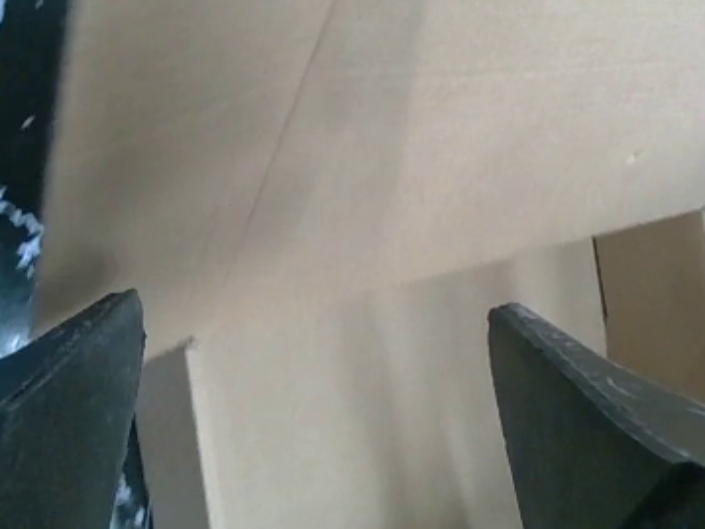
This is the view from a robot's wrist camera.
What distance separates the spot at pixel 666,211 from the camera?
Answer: 317 mm.
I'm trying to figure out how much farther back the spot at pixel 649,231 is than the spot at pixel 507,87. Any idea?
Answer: 198 mm.
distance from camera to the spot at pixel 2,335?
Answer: 245 mm.
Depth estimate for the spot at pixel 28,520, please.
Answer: 95 mm.
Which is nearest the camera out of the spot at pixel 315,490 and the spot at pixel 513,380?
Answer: The spot at pixel 513,380.
